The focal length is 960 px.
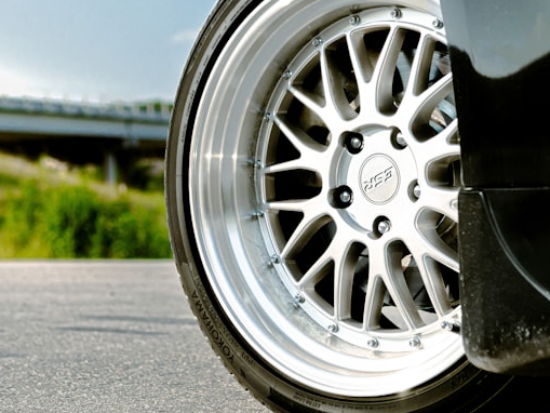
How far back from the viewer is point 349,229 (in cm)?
230

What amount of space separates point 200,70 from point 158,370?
43.5 inches

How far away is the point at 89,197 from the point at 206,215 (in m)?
21.0

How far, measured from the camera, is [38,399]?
266cm

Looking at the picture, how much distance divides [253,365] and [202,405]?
0.91 feet

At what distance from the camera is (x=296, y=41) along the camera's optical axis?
2468mm

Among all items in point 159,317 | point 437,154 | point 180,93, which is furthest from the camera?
point 159,317

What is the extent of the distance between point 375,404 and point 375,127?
0.64 metres

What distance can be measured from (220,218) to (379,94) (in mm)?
561

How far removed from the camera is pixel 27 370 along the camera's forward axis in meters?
3.16

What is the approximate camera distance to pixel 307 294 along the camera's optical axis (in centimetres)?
247

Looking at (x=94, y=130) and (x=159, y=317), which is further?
(x=94, y=130)

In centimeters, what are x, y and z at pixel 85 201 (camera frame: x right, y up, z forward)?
(-434, 12, 2244)

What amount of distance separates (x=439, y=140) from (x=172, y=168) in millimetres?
780

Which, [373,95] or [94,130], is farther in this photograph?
[94,130]

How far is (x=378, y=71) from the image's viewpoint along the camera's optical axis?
227 centimetres

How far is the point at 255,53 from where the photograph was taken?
8.17 ft

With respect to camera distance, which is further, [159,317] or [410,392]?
[159,317]

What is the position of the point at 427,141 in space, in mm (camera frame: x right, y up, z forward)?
(341, 146, 2131)

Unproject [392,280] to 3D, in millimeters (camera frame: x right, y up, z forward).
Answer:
(274, -172, 2225)

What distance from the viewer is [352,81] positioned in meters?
2.59

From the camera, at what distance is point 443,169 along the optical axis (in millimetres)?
2189

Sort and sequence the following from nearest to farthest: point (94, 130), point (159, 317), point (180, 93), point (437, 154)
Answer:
point (437, 154), point (180, 93), point (159, 317), point (94, 130)
